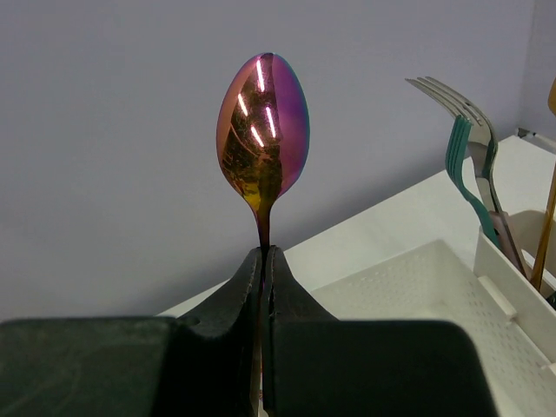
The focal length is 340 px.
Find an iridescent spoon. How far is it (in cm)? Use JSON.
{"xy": [263, 117], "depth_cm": 11.8}
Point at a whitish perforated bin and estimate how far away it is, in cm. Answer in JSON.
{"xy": [423, 282], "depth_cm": 30.1}
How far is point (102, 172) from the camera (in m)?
0.361
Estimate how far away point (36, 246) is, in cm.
38.7
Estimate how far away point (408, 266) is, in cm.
28.3
